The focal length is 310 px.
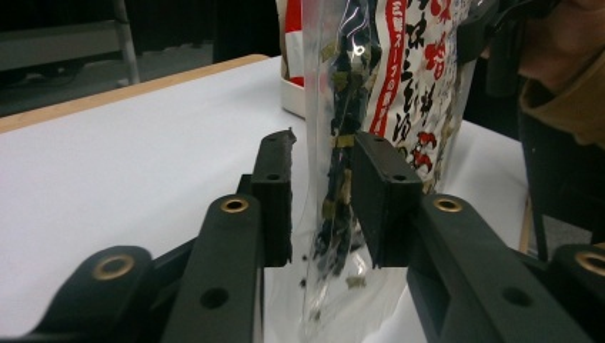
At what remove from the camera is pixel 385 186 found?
77 mm

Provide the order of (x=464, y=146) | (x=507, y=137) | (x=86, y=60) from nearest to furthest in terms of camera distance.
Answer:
(x=464, y=146)
(x=507, y=137)
(x=86, y=60)

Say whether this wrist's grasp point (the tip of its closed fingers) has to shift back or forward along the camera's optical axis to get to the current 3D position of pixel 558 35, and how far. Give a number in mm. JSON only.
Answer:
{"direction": "forward", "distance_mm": 140}

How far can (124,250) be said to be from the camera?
0.203ft

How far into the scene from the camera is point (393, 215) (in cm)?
7.9

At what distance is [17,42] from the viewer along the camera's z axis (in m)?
1.392

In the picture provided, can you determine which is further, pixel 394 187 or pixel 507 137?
pixel 507 137

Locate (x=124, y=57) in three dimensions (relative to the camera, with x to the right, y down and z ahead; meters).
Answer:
(-0.979, -0.628, 1.694)

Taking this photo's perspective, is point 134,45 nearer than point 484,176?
No

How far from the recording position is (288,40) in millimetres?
408

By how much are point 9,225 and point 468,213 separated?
0.329 metres

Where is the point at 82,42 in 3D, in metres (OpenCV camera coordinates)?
(-1.125, -0.661, 1.566)

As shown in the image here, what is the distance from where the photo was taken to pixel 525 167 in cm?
41.0

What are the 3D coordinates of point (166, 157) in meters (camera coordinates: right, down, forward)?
(-0.152, -0.016, 0.344)

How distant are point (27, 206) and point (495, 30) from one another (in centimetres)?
38.3

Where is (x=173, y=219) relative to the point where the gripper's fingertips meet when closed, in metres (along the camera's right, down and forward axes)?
(-0.120, 0.047, 0.169)

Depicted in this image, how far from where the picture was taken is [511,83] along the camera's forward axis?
10.73 inches

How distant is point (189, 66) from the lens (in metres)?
2.266

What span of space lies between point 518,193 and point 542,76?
0.168 m

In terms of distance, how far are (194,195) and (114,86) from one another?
197.6cm

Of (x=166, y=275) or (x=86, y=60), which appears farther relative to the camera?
(x=86, y=60)

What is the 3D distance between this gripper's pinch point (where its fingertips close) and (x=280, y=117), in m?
0.358

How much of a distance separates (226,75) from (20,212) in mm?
377

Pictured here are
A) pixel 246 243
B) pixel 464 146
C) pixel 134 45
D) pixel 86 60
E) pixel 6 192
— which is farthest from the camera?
pixel 134 45

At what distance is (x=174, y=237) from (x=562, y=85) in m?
0.365

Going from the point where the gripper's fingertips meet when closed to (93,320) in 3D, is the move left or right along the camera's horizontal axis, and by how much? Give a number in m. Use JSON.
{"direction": "left", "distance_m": 0.037}

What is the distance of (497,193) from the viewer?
37.9 cm
